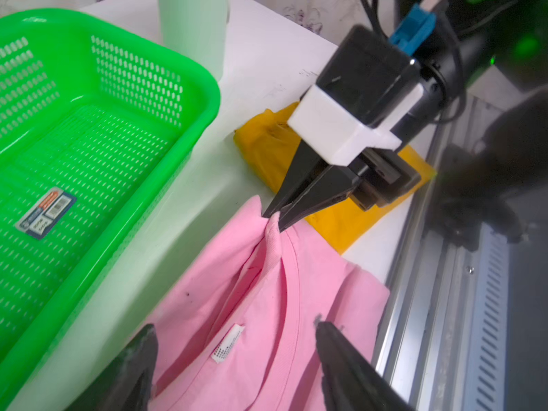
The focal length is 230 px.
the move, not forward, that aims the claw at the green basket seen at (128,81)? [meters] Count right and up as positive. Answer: (-0.152, 0.085)
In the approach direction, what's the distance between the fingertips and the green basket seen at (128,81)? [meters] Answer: 0.285
